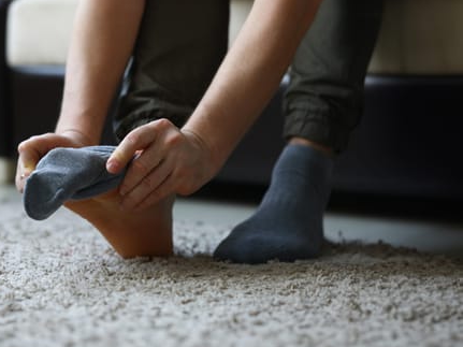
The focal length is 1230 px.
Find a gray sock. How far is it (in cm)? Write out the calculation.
Location: (285, 212)
Opposite edges: (249, 262), (324, 155)
Size in pixels = √((324 − 249)² + (262 − 155)²) = 131 px
True size ≈ 18.5 cm
Depth = focal length × true size / size in pixels = 1230 × 18.5 / 131 = 173.7 cm
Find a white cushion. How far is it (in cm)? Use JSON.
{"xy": [41, 26], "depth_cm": 253.3}
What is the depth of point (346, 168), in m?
2.199
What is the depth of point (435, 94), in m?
2.082
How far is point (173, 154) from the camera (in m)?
1.554
